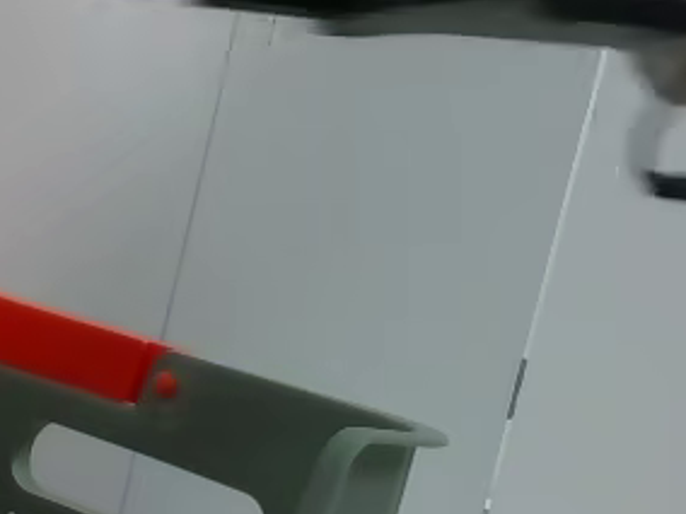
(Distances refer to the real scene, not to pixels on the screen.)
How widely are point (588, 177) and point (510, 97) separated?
0.11 m

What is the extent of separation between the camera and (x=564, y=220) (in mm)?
997

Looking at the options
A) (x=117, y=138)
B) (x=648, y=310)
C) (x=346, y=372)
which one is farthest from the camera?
(x=648, y=310)

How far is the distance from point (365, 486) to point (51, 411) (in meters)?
0.18

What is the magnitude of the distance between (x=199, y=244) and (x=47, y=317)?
0.615ft

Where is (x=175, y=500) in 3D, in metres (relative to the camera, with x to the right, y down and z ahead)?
(-0.086, 0.125, 0.742)

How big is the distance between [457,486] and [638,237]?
0.661 ft

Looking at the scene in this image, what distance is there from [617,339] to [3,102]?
51.1 cm

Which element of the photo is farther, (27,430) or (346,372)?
(346,372)

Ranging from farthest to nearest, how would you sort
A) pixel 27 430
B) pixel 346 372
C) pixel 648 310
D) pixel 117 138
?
1. pixel 648 310
2. pixel 346 372
3. pixel 117 138
4. pixel 27 430

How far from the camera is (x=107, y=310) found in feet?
2.16

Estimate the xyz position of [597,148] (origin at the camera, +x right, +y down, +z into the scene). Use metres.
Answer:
(0.168, -0.071, 0.990)

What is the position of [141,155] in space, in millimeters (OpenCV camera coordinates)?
(-90, -45, 655)

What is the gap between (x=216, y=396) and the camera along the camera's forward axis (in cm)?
47.2

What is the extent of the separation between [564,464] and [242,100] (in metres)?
0.40

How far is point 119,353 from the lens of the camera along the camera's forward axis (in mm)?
500

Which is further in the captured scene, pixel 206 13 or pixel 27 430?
pixel 206 13

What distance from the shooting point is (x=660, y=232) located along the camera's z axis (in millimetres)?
965

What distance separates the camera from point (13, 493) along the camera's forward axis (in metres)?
0.51

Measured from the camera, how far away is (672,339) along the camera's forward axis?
95.4 cm

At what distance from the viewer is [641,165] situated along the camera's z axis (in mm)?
976

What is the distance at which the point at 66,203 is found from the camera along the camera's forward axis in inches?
24.57
